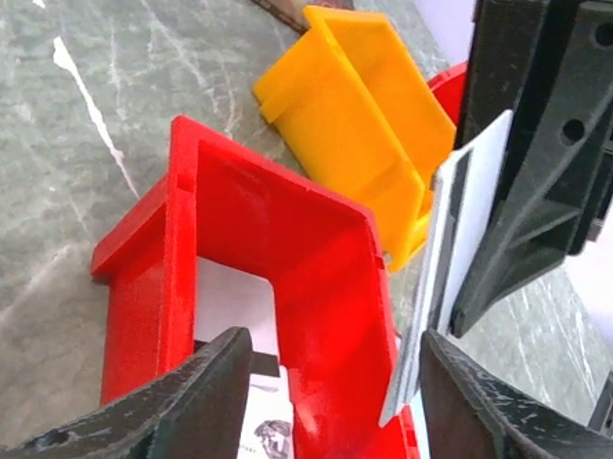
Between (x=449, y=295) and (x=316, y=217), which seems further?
(x=316, y=217)

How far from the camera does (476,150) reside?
14.4 centimetres

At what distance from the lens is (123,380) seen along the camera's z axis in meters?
0.21

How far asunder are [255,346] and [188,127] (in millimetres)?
117

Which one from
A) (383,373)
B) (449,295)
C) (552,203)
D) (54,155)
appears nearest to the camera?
(449,295)

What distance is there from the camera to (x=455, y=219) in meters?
0.15

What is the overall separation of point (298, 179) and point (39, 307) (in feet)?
0.41

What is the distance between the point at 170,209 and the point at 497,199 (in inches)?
4.62

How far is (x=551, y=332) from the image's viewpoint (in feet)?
1.94

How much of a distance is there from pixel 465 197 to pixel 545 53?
0.08 metres

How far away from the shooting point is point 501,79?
0.20 metres

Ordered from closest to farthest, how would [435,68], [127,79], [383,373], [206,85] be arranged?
[383,373] < [127,79] < [206,85] < [435,68]

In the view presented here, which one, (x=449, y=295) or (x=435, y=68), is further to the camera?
(x=435, y=68)

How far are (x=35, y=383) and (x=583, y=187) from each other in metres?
0.23

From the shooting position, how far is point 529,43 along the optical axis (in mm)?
192

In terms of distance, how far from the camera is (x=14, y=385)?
0.21 meters

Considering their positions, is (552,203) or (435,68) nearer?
(552,203)

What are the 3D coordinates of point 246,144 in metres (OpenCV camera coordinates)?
(-0.040, -0.057, 0.379)

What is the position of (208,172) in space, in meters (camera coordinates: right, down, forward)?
(-0.042, -0.024, 0.241)

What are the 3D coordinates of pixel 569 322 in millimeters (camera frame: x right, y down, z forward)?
(328, 116, 648)

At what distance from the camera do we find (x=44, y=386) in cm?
21.6

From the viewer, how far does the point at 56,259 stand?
0.808ft

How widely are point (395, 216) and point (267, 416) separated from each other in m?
0.17
